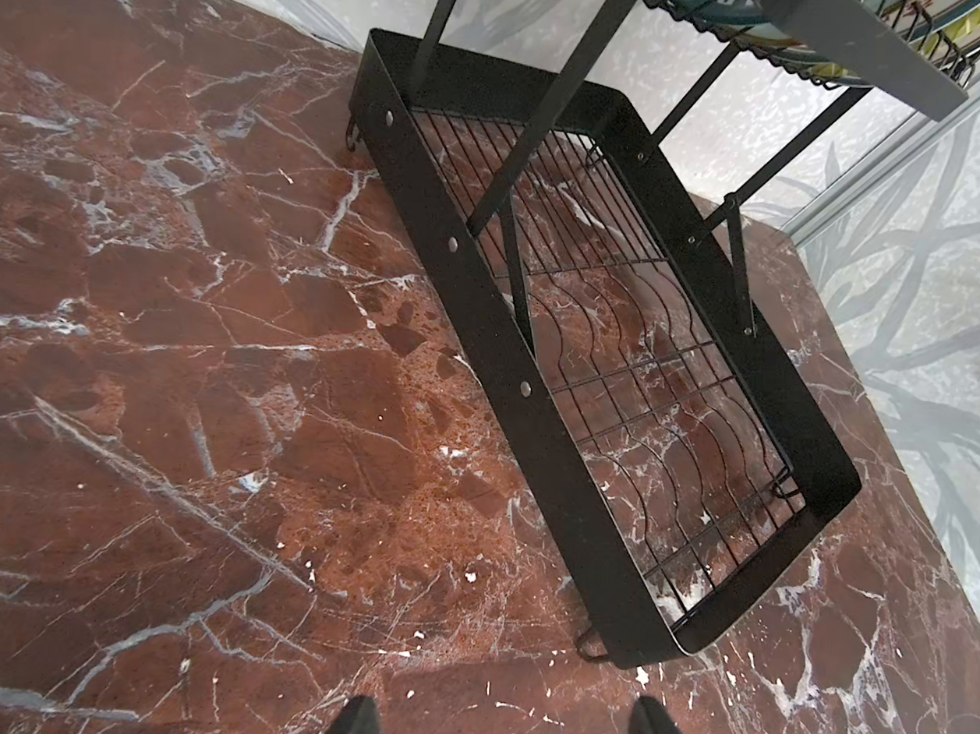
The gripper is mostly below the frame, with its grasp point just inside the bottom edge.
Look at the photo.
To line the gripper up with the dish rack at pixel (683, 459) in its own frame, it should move 144 mm to the right and 131 mm down.
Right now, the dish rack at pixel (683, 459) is 374 mm from the gripper tips.
